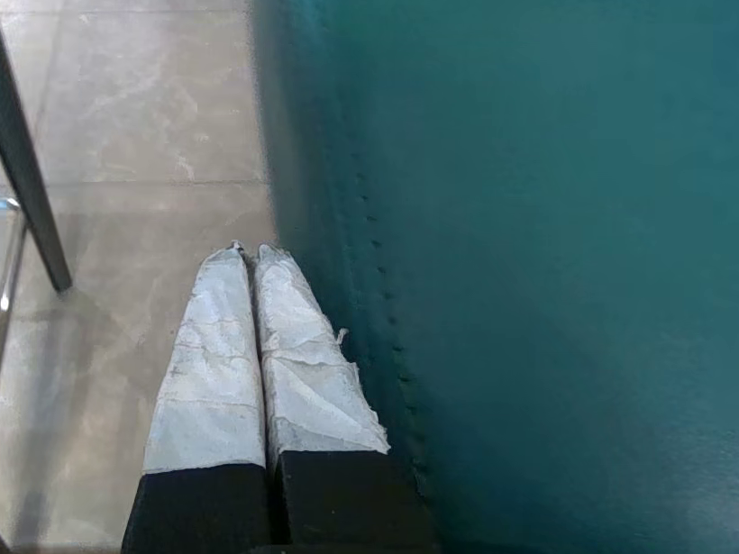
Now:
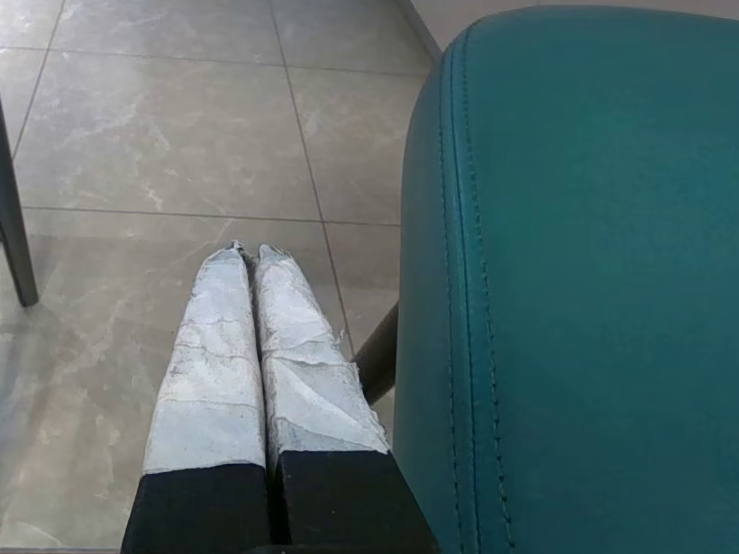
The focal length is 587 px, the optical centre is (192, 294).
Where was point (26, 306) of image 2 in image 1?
[60, 291]
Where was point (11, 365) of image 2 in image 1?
[49, 354]
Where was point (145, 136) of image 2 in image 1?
[172, 99]
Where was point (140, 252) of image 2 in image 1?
[174, 226]
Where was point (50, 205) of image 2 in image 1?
[77, 181]
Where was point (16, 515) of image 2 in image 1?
[65, 511]
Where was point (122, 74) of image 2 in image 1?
[143, 33]
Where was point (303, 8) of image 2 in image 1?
out of view
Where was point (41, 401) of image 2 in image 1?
[82, 390]
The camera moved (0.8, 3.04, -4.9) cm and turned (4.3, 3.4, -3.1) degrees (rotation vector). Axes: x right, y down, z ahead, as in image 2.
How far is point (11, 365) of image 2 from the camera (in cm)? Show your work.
Match in image 1: (49, 354)
Lens distortion: small
Without the rotation = (49, 354) rotated by (-4.3, -3.4, 3.1) degrees = (5, 391)
Parallax in y = 391 − 365 = 26 px
Pixels from centre = 391 − 294 = 97 px
Depth = (focal length × move down − pixels from centre × move ahead) / parallax = (587 × 3.04 − 97 × (-4.9)) / 26 = (1784.48 − (-475.3)) / 26 = 2259.78 / 26 = 86.9 cm
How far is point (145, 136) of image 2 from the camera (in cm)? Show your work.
Match in image 1: (172, 99)
Lens distortion: small
Without the rotation = (172, 99) rotated by (-4.3, -3.4, 3.1) degrees = (147, 145)
Parallax in y = 145 − 136 = 9 px, too small to triangulate
Estimated depth ≈ 127.7 cm
